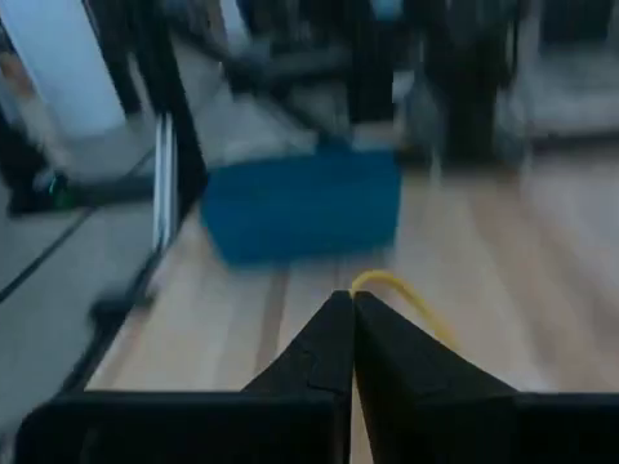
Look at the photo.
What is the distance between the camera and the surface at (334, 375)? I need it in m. ~0.063 meters
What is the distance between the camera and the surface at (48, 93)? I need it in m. ~3.435 meters
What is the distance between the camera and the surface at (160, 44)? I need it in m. ~0.461 meters
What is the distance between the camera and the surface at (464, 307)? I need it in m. ~0.315 meters
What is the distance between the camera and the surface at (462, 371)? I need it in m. ~0.064 meters
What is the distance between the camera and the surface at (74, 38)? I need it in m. ~3.300 meters
